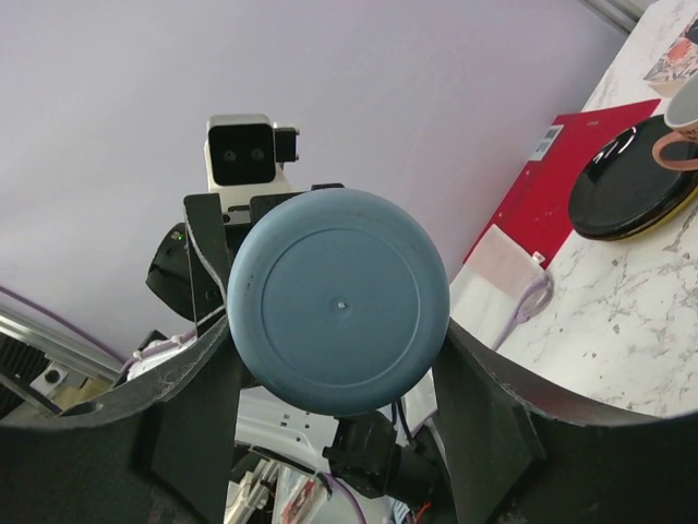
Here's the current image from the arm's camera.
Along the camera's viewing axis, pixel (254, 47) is 28.1 inches out.
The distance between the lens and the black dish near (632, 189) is 17.7 inches.
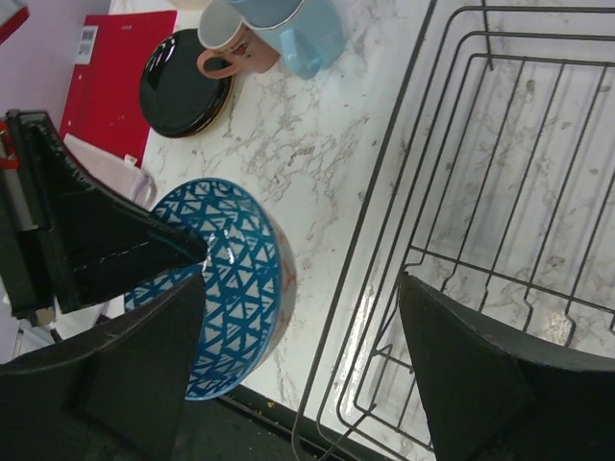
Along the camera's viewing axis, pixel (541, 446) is 2.5 inches out.
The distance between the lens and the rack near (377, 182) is 16.0 inches.
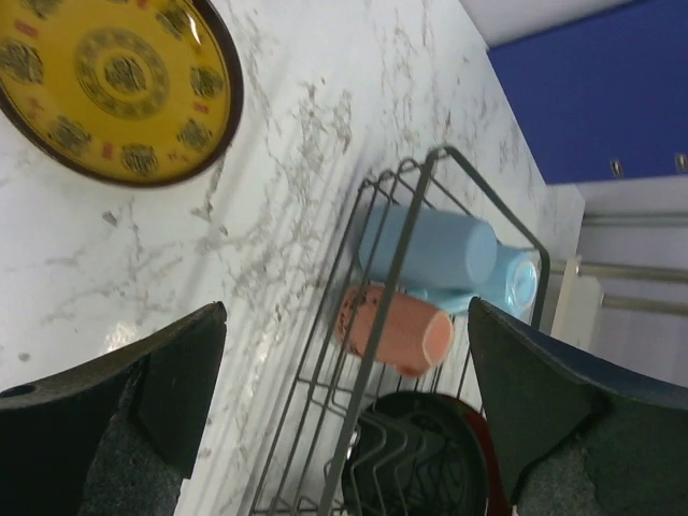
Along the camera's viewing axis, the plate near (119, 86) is 10.4 inches out.
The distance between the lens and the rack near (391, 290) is 11.5 inches.
